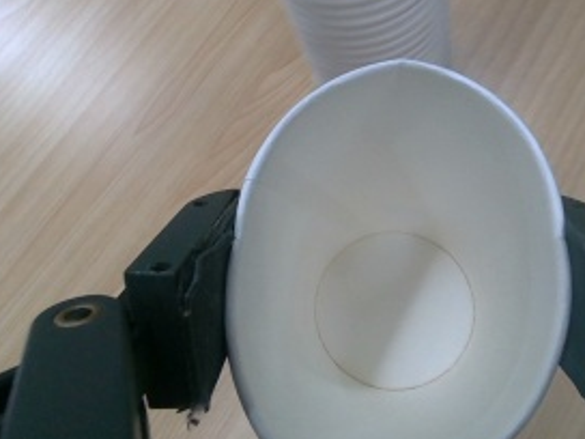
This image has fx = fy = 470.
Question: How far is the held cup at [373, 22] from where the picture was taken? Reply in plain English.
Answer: Its depth is about 0.183 meters.

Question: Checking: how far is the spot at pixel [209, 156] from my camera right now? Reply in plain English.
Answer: Maybe 0.269 meters.

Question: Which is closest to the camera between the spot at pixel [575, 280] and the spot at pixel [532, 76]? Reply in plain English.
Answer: The spot at pixel [575, 280].

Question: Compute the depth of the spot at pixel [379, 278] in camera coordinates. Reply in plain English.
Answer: It's about 0.131 meters away.

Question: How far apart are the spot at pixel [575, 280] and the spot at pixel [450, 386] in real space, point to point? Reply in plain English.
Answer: My estimate is 0.038 meters.

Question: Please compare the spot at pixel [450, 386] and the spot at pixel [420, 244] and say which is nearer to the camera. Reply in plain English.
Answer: It's the spot at pixel [450, 386].

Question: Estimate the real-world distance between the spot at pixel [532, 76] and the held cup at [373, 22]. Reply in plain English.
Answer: Best guess: 0.100 meters.

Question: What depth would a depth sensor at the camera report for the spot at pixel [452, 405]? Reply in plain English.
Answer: 0.093 meters, roughly.

